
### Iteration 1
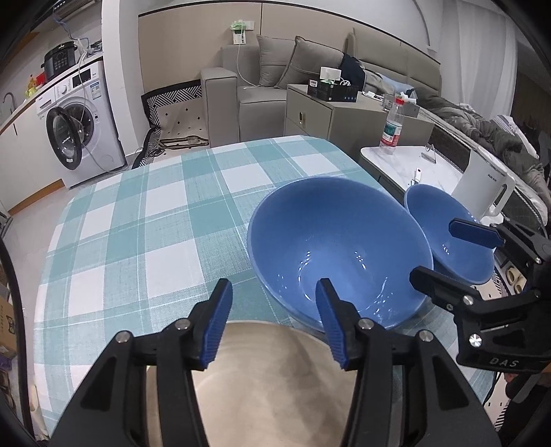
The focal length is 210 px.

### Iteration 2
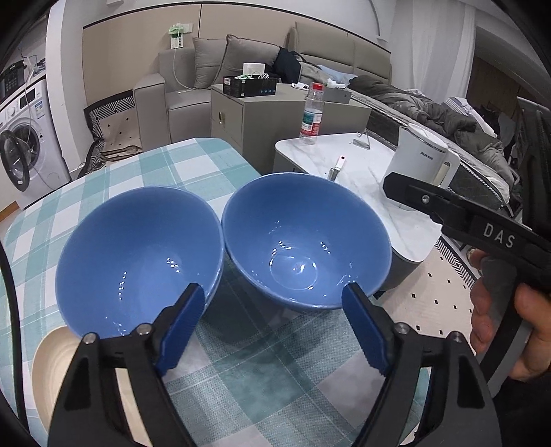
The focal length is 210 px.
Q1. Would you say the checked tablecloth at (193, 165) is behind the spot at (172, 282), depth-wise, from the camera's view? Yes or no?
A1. yes

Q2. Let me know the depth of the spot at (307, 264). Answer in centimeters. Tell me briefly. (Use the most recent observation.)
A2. It's roughly 24.9 centimetres from the lens.

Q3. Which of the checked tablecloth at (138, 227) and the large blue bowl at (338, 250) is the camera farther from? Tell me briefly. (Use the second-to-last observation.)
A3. The checked tablecloth, it's more distant.

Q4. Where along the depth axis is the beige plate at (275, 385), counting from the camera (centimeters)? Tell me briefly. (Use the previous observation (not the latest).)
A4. 15.1 centimetres or so.

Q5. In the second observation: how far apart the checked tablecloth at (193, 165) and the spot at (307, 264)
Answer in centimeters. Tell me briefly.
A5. About 30.4 centimetres, straight-line.

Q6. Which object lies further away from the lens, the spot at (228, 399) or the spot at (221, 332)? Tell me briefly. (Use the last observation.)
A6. the spot at (221, 332)

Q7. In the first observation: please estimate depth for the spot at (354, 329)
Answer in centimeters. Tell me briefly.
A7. The depth is 7.2 centimetres.

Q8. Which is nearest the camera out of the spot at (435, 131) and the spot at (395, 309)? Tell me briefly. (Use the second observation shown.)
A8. That's the spot at (395, 309).

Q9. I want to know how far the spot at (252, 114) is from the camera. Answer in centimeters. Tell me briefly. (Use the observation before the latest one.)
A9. 112.3 centimetres, roughly.

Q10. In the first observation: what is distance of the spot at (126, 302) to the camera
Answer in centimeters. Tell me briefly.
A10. Estimated at 20.4 centimetres.

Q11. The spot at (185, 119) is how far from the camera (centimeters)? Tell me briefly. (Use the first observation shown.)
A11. I'd estimate 163.4 centimetres.

